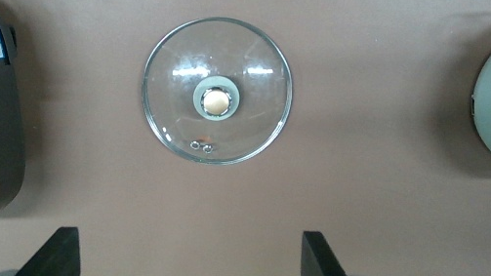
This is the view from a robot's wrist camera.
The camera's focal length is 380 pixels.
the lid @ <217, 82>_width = 23.9 centimetres
